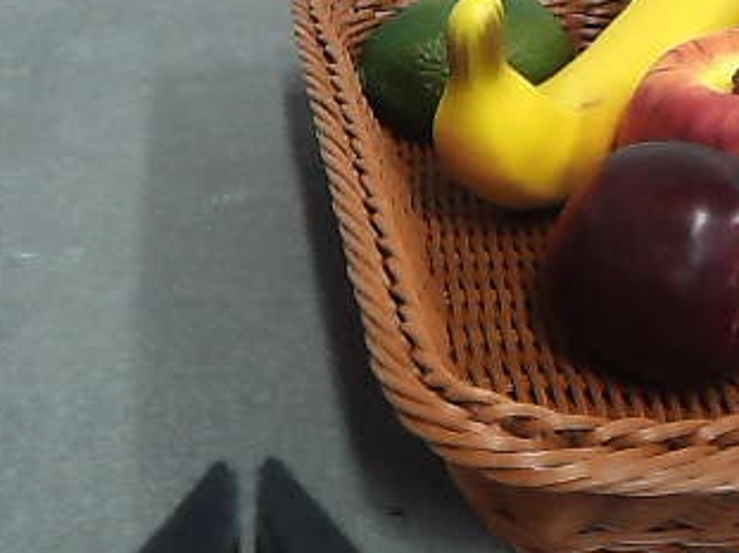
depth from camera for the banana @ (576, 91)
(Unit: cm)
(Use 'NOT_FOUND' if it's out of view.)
~36.8 centimeters.

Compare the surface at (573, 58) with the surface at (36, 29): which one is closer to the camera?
The surface at (573, 58).

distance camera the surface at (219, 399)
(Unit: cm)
~31.0 centimeters.

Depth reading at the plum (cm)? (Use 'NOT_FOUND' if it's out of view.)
~28.8 centimeters.

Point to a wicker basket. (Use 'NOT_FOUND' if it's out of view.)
(421, 352)

